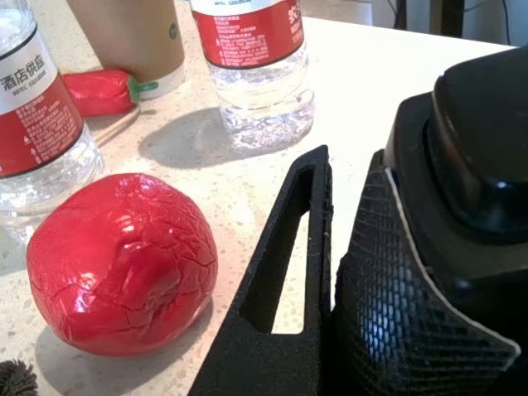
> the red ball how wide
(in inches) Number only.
3.0
